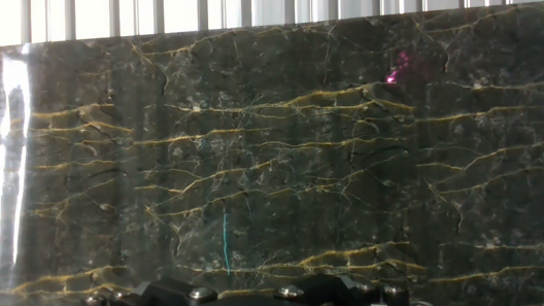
Prompt: What distance is there between the surface at (136, 41) and the surface at (235, 48)? Tell me briefly.
Response: ~3.3 inches

Prompt: Is the surface at (437, 256) nearer than 30 inches to the camera or not? Reply YES or NO.
Response: YES.

Prompt: What depth does the camera see the surface at (285, 91) at? Tell me briefly.
Response: Somewhere near 15.6 inches.

Prompt: What is the depth value of the surface at (176, 66)? Tell me briefly.
Response: Approximately 15.5 inches.

Prompt: What is the Euclidean distance between the surface at (437, 256) and the surface at (176, 66)? Tell me briefly.
Response: approx 10.9 inches

Prompt: please estimate depth for the surface at (24, 131)
Answer in a sentence.
Response: It's about 15.1 inches away.

Prompt: How far is the surface at (235, 48) from me, looking through this camera? Answer in a sentence.
Response: The camera is 15.6 inches from the surface at (235, 48).

